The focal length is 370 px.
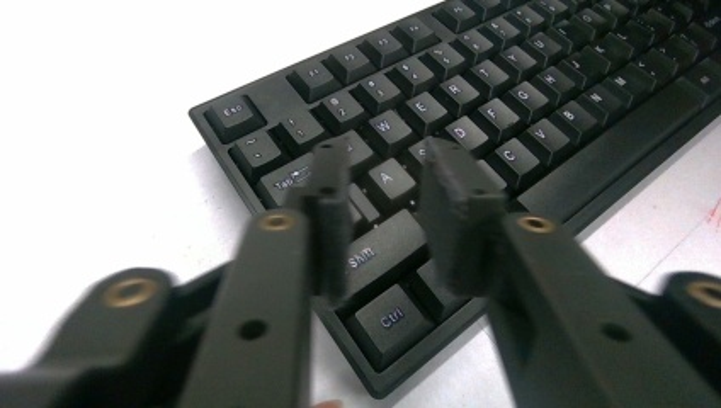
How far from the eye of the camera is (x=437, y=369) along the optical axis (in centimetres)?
12.0

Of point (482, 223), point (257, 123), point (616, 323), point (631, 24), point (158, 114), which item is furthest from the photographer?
point (631, 24)

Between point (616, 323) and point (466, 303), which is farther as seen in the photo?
point (466, 303)

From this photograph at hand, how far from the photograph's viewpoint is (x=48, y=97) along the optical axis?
0.549 ft

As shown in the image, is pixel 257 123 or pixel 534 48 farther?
pixel 534 48

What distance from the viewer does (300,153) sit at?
139 mm

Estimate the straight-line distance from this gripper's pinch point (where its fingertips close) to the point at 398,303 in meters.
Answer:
0.04

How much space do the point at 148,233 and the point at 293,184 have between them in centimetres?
5.9

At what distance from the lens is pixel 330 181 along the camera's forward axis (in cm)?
8.7

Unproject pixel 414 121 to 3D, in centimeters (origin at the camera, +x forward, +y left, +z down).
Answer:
(14.9, -2.1, -3.3)

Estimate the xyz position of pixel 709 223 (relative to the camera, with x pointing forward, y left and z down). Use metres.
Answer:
(0.155, -0.147, 0.008)

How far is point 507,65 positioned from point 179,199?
0.504ft

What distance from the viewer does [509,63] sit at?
6.57 inches

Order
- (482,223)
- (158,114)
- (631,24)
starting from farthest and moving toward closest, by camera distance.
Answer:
1. (631,24)
2. (158,114)
3. (482,223)

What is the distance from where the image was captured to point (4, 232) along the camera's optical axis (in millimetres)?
134

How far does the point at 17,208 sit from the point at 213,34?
0.393 feet

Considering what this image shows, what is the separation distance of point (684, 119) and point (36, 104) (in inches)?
11.38

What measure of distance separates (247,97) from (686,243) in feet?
0.62

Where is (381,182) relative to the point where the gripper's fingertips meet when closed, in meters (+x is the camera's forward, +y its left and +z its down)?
(0.024, -0.003, -0.003)

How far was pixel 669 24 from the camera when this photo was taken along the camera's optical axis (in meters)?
0.19

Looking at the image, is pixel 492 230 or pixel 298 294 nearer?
pixel 298 294

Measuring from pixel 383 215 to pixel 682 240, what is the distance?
4.96 inches

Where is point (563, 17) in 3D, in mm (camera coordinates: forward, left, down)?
(191, -106, -97)

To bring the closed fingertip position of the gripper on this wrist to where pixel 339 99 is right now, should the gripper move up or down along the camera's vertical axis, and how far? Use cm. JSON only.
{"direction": "up", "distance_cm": 3.8}

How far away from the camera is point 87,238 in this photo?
0.443 ft

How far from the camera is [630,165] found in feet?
0.48

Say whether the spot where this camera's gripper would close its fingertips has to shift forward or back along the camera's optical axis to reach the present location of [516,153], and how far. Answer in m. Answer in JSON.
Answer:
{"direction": "forward", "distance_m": 0.034}
